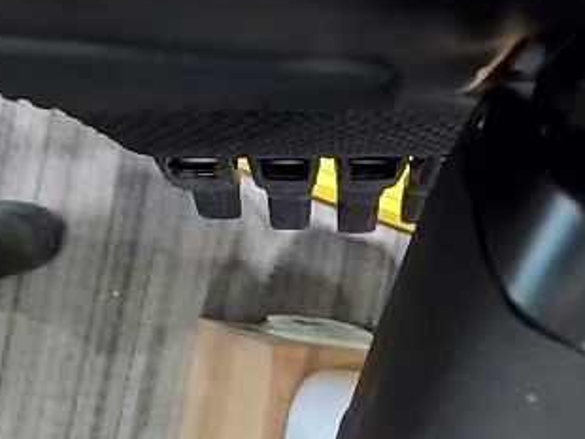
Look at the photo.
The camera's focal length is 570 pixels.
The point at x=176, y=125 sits 92 mm from the camera.
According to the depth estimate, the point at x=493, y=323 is 64 mm from the camera.
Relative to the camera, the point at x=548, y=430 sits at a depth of 65 mm.
